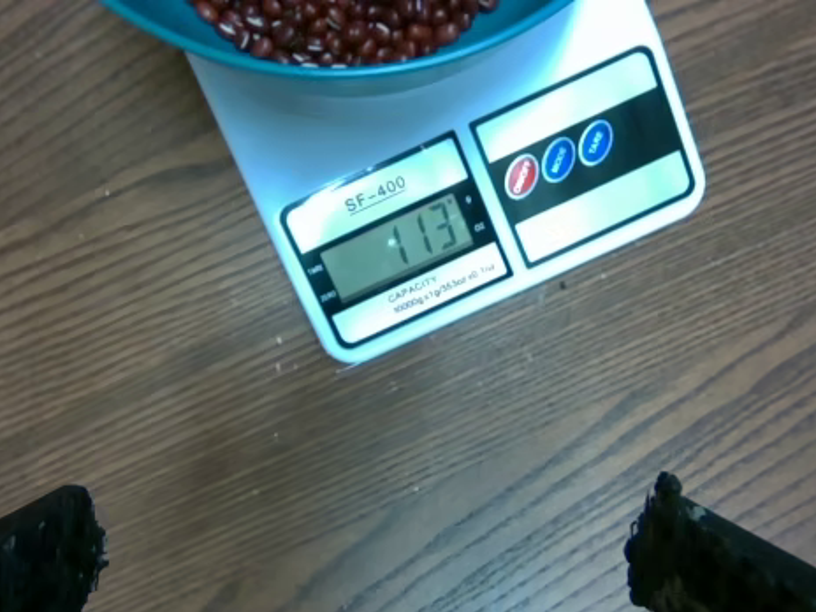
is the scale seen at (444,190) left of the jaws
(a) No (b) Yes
(a)

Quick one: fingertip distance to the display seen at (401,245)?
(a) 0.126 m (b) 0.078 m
(a)

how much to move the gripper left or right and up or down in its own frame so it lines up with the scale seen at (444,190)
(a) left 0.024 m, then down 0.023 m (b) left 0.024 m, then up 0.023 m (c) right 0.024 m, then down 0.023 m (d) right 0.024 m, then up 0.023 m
(d)

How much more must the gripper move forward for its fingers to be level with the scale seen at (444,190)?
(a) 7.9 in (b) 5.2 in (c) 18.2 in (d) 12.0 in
(b)

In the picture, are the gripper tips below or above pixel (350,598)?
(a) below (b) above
(b)

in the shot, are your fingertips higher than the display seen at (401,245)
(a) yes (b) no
(b)

